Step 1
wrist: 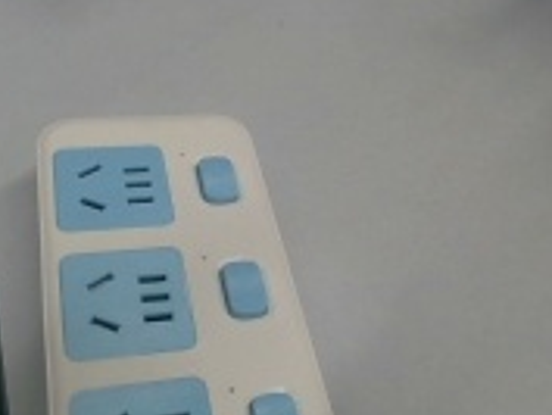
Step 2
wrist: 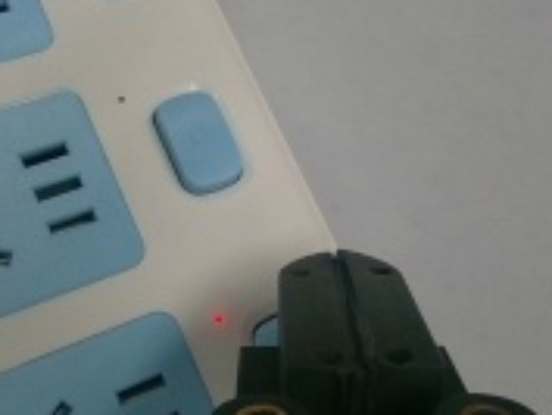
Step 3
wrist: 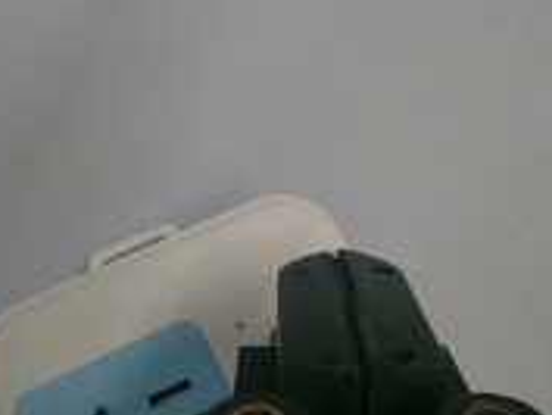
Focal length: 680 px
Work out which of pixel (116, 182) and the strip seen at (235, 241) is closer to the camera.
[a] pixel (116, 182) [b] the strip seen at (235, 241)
[b] the strip seen at (235, 241)

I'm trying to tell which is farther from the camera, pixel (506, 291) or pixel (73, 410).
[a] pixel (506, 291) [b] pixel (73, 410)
[a] pixel (506, 291)

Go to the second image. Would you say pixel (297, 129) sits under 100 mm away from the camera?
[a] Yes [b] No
[b] No

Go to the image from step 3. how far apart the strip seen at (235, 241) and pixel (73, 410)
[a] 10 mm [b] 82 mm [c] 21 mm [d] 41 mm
[d] 41 mm

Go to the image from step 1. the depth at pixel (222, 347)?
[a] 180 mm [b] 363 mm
[a] 180 mm

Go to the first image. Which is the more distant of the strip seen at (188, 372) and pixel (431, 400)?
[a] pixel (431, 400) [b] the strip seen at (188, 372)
[a] pixel (431, 400)

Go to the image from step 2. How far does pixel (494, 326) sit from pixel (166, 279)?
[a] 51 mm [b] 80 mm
[b] 80 mm

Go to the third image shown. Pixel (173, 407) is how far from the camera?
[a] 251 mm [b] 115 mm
[b] 115 mm

